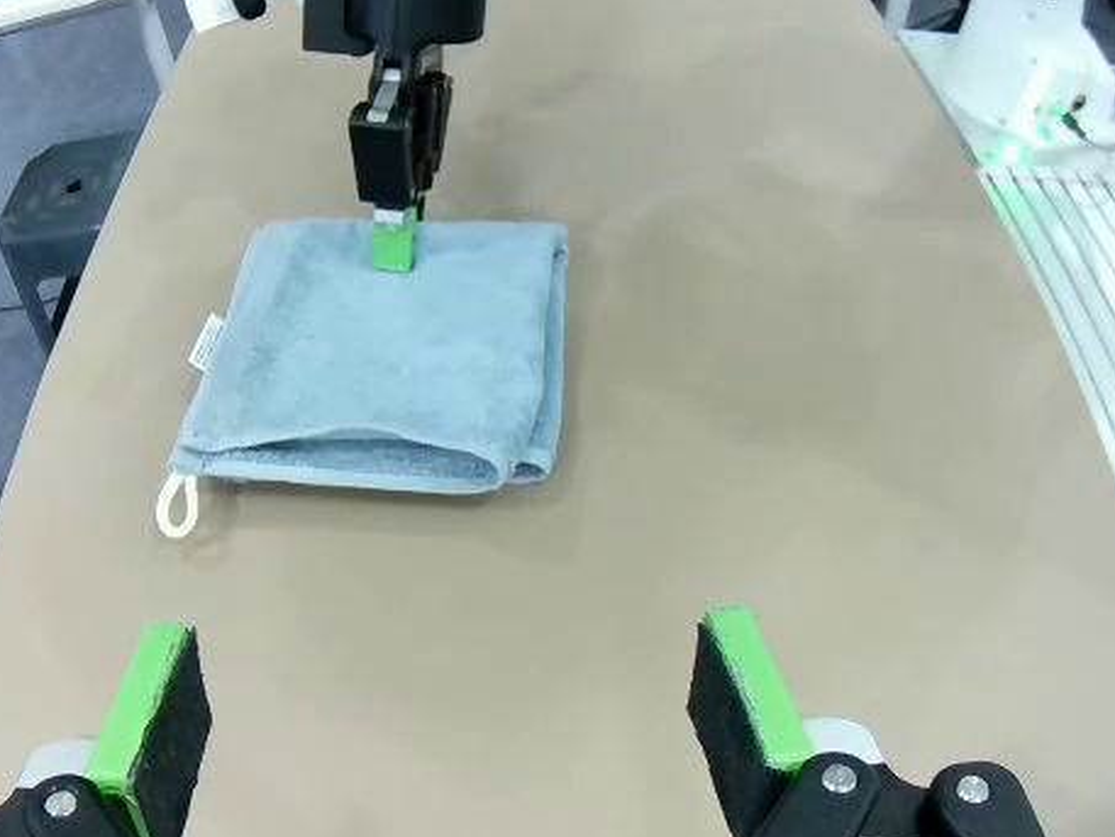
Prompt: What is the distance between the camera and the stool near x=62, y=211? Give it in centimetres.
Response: 134.6 centimetres or so.

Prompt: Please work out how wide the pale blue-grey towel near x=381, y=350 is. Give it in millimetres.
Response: I'd say 187 millimetres.

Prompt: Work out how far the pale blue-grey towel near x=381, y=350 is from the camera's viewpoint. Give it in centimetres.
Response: It's about 45.8 centimetres away.

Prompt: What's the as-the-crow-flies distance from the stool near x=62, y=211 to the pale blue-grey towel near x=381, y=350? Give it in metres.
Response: Roughly 1.111 metres in a straight line.

